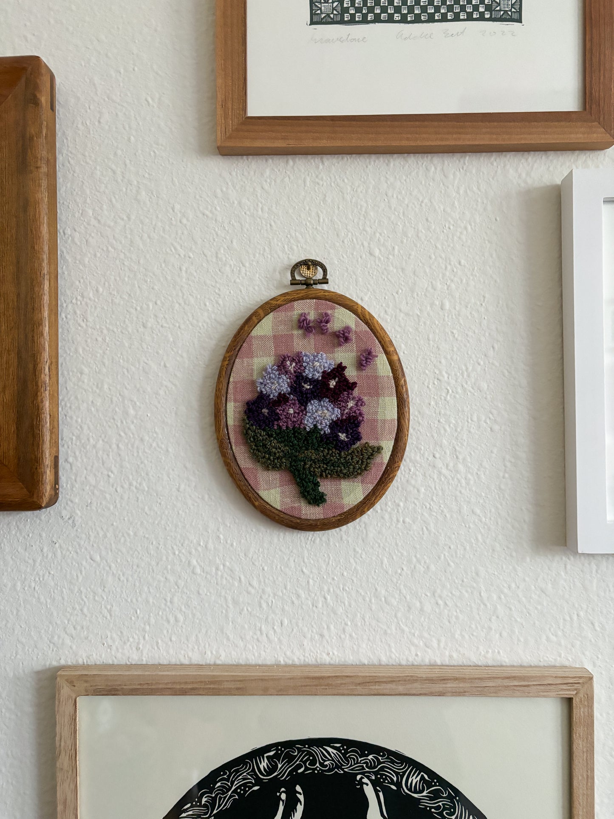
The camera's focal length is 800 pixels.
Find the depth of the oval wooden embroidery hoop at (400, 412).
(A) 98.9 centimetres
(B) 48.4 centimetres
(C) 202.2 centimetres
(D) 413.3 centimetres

B

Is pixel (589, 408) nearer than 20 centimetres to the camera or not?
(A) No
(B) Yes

A

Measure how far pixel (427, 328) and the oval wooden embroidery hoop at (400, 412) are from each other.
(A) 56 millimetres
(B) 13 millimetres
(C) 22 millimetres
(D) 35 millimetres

A

